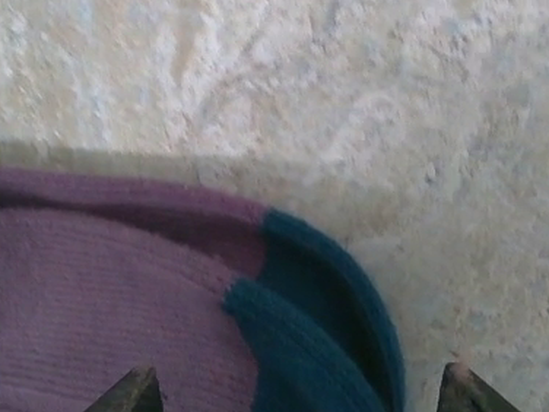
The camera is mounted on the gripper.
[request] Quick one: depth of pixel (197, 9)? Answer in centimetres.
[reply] 13.0 cm
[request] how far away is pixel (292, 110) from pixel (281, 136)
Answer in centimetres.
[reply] 0.6 cm
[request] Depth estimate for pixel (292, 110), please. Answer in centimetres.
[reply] 12.4 cm
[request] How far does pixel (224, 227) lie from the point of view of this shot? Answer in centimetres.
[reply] 12.0 cm
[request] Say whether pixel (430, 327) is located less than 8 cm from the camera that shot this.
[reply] No
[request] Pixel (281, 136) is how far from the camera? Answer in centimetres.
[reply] 12.5 cm
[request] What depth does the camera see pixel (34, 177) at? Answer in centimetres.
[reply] 13.4 cm
